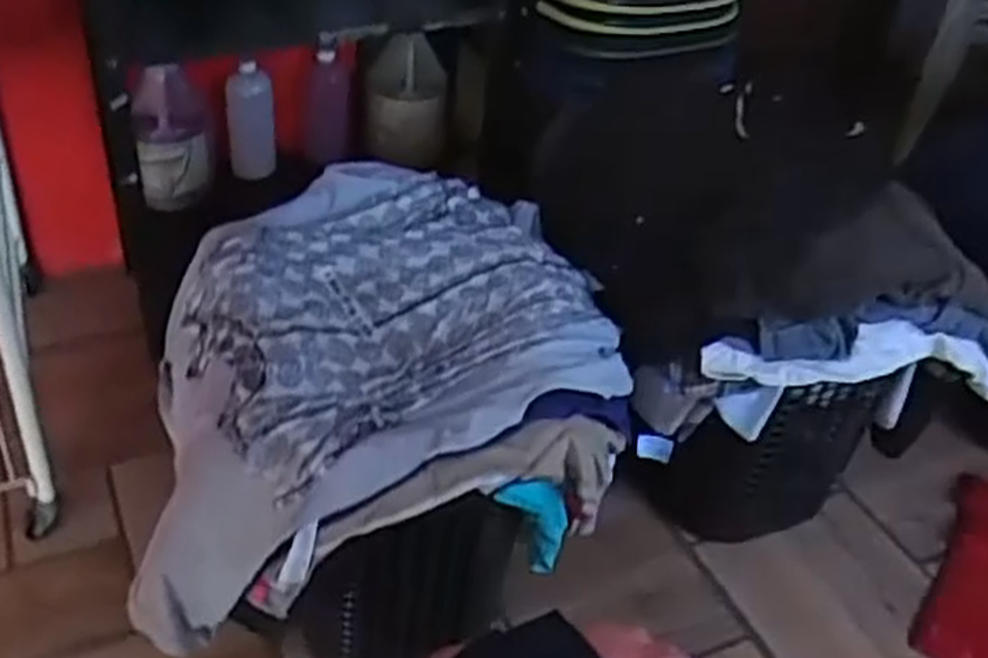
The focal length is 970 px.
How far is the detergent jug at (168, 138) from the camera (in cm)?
159.7
